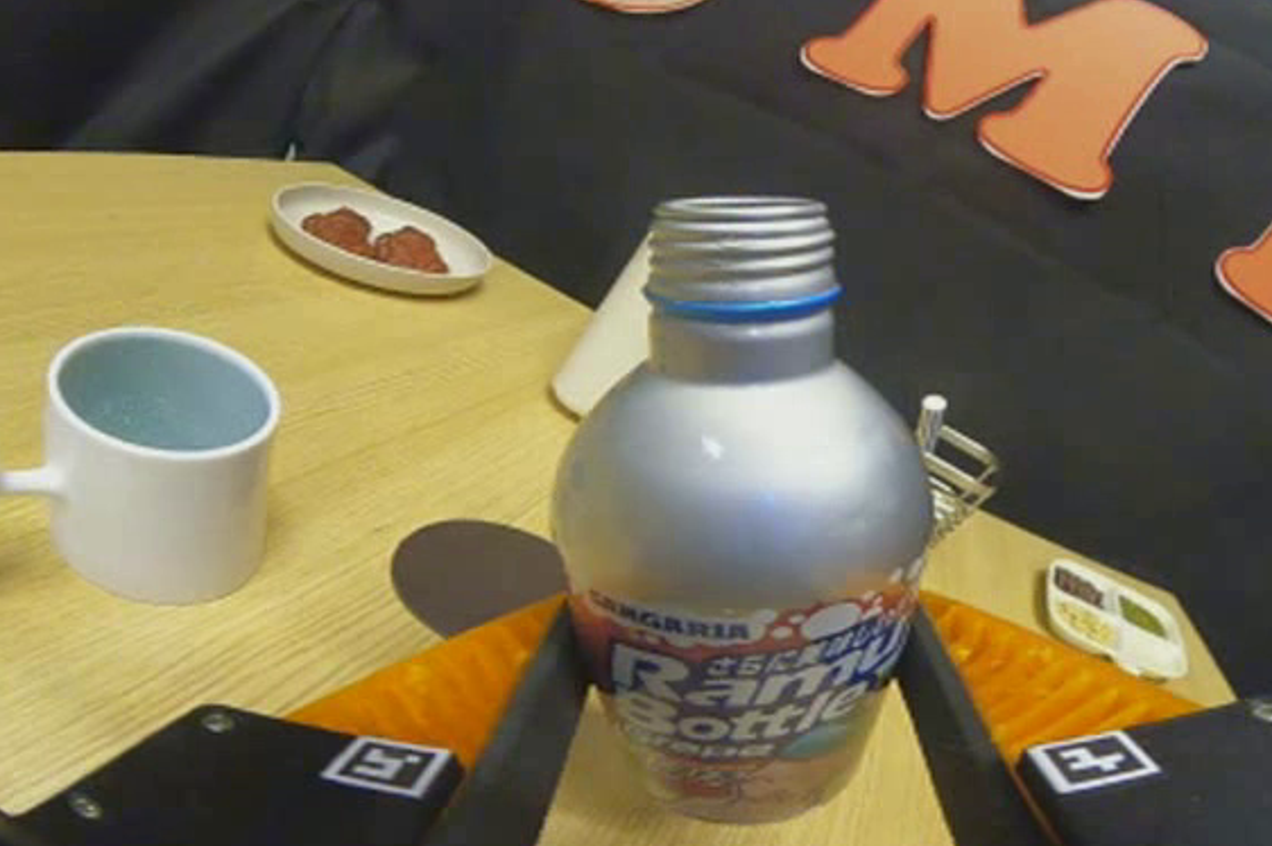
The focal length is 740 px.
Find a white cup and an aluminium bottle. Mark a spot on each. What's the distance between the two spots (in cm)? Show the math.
White cup: at (159, 462), depth ≈ 15.1 cm
Aluminium bottle: at (741, 514), depth ≈ 10.0 cm
Gap in the image plane ≈ 15.1 cm
Depth gap = 15.1 - 10.0 = 5.1 cm
Distance = √(gap in the image plane² + depth gap²) = √(15.1² + 5.1²) = 15.9 cm
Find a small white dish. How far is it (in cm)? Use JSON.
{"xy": [379, 238], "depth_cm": 54.3}
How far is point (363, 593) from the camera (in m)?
0.247
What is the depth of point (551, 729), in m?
0.109
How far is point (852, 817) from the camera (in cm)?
23.9
